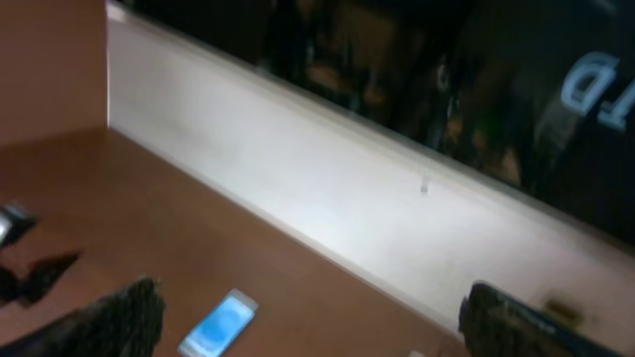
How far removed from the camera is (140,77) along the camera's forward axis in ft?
3.305

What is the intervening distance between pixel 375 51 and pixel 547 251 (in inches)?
23.49

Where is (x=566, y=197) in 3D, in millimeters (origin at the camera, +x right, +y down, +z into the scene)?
(554, 44, 703)

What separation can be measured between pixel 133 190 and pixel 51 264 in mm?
485

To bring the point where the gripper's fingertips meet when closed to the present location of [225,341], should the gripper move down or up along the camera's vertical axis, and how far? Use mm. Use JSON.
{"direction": "down", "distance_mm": 289}

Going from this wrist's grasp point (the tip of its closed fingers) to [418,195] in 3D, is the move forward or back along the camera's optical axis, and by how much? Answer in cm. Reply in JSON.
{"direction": "forward", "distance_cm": 68.9}

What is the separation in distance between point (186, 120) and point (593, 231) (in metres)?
1.096

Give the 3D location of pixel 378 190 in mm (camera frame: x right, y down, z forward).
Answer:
(162, 34, 820)

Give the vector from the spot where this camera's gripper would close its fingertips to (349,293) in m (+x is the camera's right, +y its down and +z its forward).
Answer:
(0.094, 0.275, 0.769)

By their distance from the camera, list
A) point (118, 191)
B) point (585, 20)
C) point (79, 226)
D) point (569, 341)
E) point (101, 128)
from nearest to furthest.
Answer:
point (569, 341) < point (585, 20) < point (79, 226) < point (118, 191) < point (101, 128)

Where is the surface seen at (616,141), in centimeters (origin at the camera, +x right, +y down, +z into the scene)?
(60.5, -7.3, 63.9)

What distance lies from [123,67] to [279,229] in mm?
717

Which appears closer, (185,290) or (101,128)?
(185,290)

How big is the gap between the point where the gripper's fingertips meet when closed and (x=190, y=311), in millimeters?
667

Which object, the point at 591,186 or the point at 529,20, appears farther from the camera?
the point at 591,186

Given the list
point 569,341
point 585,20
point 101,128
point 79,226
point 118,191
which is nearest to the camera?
point 569,341

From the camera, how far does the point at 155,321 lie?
0.300 ft

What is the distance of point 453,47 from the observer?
692mm

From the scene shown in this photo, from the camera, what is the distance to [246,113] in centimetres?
90.0

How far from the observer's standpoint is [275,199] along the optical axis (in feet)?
3.153

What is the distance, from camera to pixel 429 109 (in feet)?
2.462

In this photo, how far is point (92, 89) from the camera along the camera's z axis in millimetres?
1027

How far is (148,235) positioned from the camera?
78.9 cm

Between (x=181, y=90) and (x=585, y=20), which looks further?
(x=181, y=90)

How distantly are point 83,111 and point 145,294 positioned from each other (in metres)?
1.204

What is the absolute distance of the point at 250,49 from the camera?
2.899 feet

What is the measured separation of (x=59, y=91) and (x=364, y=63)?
889mm
